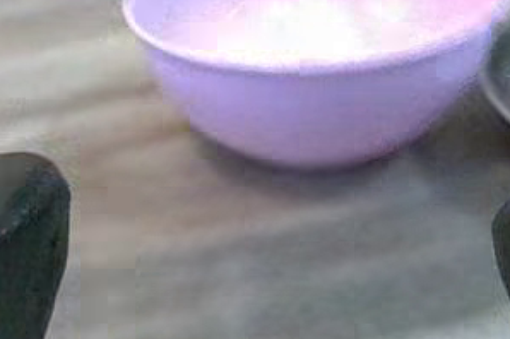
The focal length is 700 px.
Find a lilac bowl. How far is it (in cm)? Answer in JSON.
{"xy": [314, 40], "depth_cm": 30.5}
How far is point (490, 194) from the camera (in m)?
0.24
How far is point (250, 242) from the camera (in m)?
0.23
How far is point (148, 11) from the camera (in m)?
0.27
